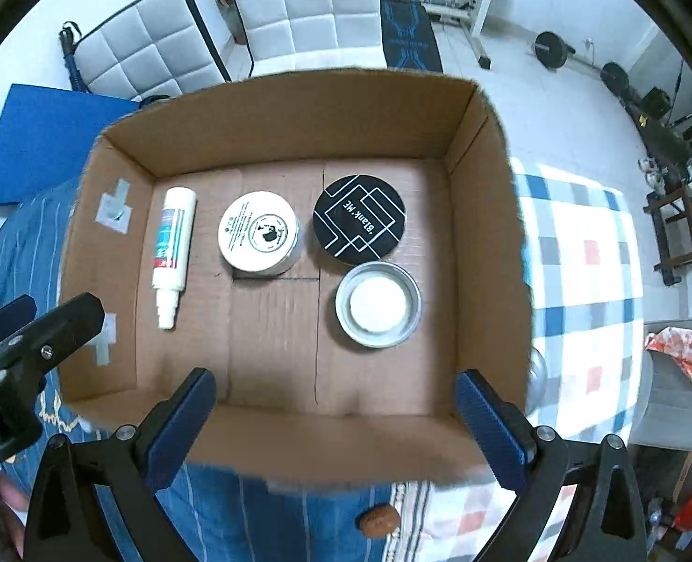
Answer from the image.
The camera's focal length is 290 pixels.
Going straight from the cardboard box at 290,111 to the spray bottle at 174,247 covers 155 millimetres.
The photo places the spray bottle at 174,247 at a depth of 226 millimetres.
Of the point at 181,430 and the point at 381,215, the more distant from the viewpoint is the point at 381,215.
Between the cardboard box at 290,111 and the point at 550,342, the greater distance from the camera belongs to the point at 550,342.
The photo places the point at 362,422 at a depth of 213 millimetres.
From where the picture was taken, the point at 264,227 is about 219 millimetres away.
